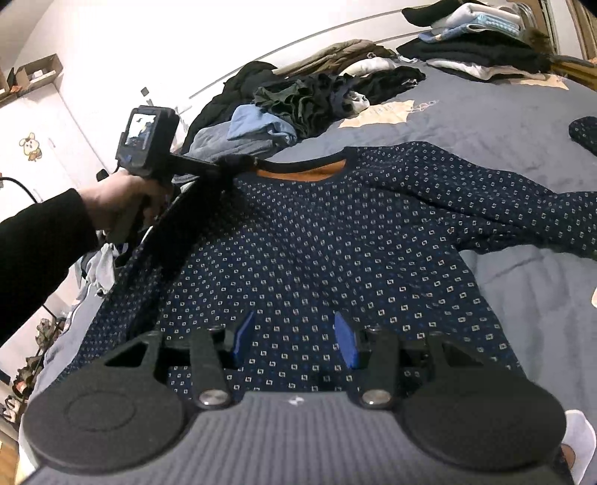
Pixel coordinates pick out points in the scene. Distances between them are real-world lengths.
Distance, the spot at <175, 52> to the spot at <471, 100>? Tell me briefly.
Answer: approx 69.5 inches
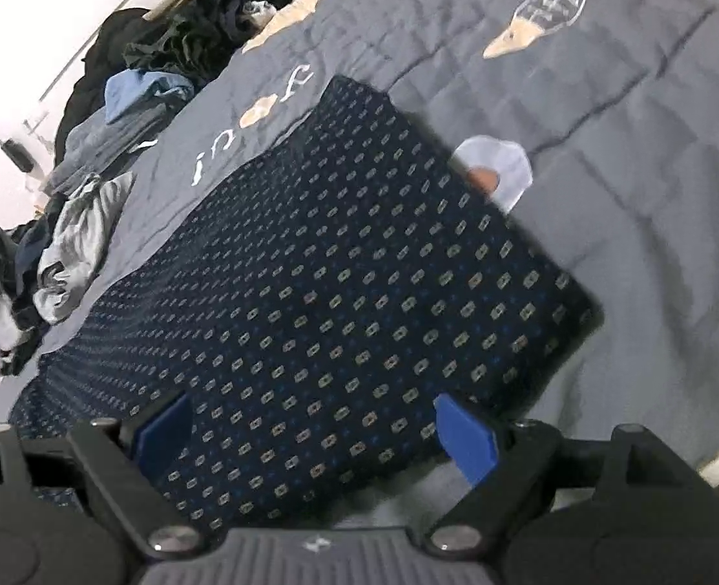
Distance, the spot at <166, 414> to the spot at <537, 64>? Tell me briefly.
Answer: approx 11.3 inches
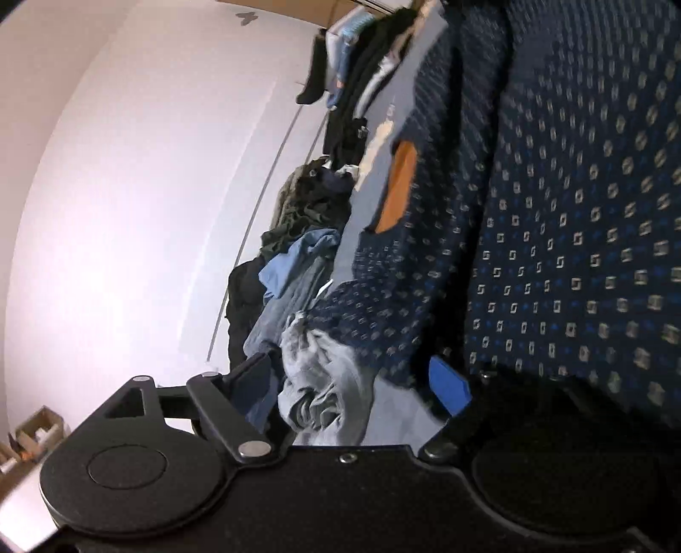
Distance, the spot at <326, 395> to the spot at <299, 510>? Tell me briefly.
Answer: approx 10.5 inches
